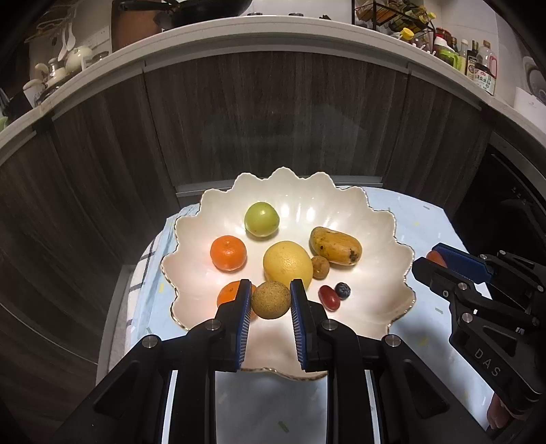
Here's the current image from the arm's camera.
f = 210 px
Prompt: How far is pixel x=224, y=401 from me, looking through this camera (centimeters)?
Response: Roughly 15.8cm from the viewpoint.

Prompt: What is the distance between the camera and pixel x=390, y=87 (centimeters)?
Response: The depth is 33.6cm.

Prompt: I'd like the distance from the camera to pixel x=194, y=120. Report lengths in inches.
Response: About 15.2in from the camera.

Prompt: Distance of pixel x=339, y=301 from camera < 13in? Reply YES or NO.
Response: YES

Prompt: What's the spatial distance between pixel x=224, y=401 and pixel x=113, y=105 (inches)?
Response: It's about 22.9in.

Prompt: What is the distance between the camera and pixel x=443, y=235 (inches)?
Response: It's about 11.8in away.

